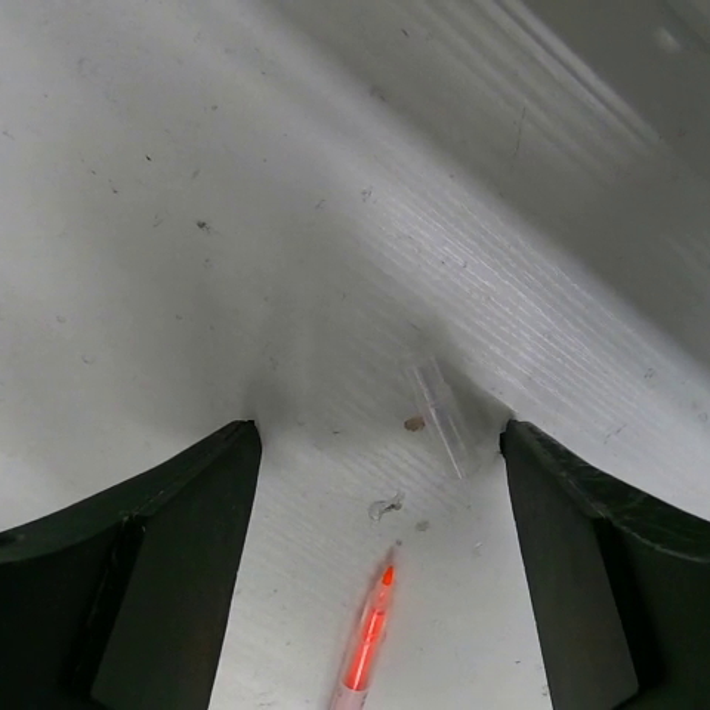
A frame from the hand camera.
**What's the distance from the claw tips to the orange-red pen at x=364, y=657?
[a] 0.08 metres
[b] 0.04 metres**
a

